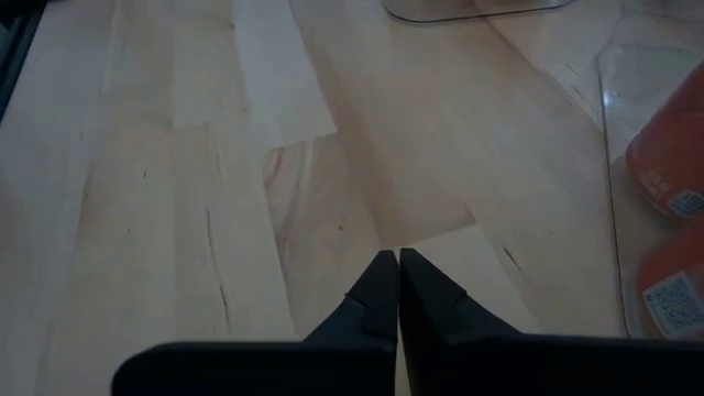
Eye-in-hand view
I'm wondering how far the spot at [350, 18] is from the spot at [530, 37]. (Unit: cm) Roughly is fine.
13 centimetres

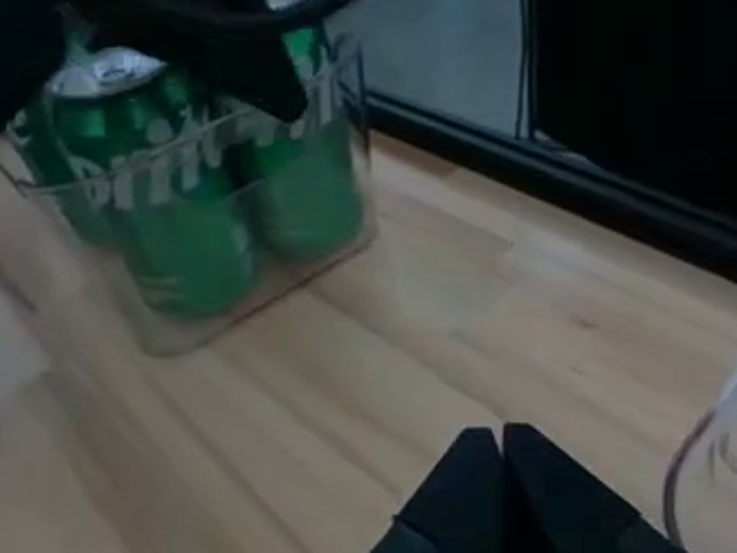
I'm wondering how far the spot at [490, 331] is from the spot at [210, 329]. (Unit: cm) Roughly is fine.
14 centimetres

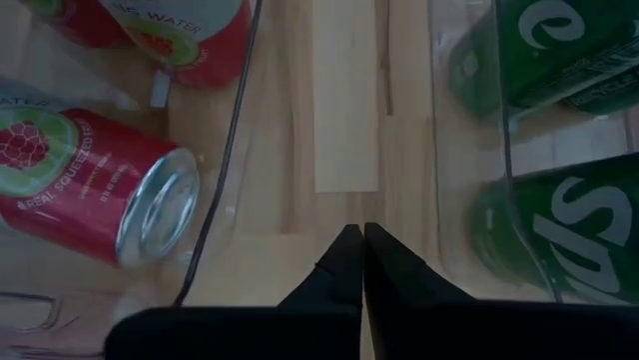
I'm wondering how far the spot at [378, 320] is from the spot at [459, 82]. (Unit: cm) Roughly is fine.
18 centimetres

